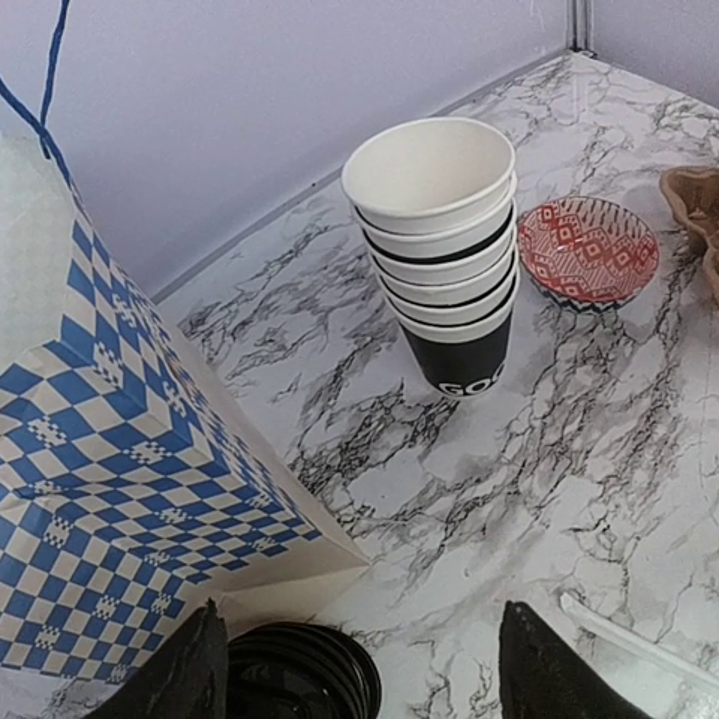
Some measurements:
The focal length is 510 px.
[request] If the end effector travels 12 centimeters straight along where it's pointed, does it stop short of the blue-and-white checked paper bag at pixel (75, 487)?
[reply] no
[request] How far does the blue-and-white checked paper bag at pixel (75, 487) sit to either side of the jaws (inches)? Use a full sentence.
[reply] Relative to the jaws, the side-to-side position of the blue-and-white checked paper bag at pixel (75, 487) is 4 inches left.
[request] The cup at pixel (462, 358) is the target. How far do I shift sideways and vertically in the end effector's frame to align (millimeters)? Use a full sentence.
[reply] In the tool frame, pointing the fingers straight at the cup at pixel (462, 358) calls for a shift of 65 millimeters right and 40 millimeters down.
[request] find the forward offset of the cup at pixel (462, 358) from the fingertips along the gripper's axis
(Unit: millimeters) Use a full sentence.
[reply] Measured along the approach axis, the fingertips are short of the cup at pixel (462, 358) by 232 millimeters.
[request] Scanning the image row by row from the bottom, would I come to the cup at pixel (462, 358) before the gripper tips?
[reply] No.
